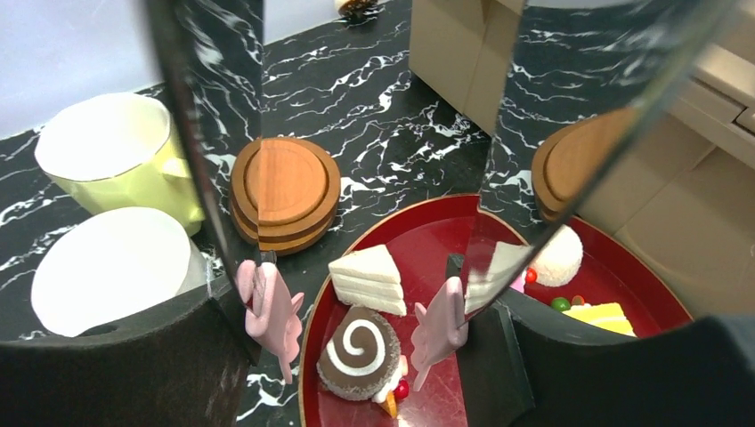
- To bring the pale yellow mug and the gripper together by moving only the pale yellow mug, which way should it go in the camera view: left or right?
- Right.
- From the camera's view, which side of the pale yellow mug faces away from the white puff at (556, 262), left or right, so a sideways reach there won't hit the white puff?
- Left.
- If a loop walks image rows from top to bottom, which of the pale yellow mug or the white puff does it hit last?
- The white puff.
